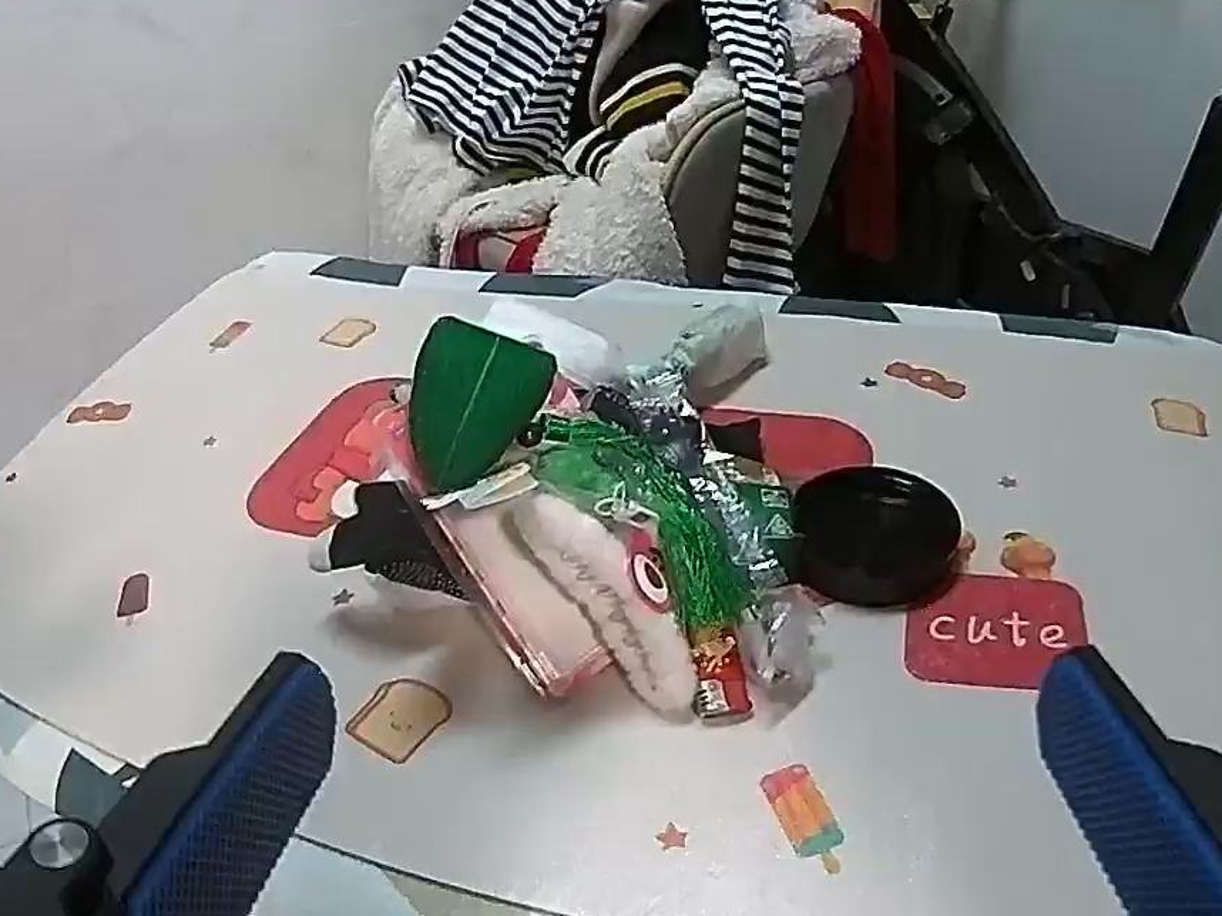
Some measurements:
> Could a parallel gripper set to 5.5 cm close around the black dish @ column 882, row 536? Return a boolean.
false
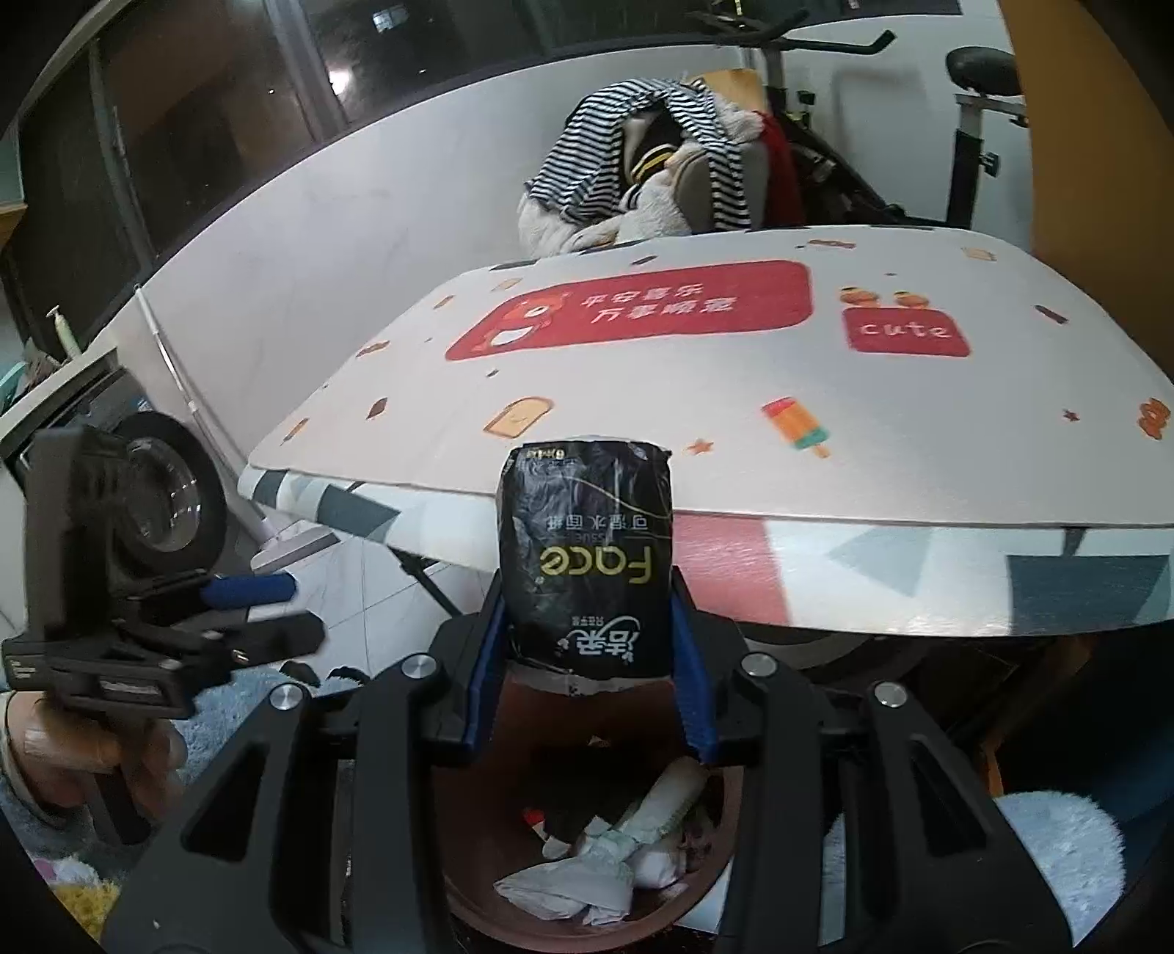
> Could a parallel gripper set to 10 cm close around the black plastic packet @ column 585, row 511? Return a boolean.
true
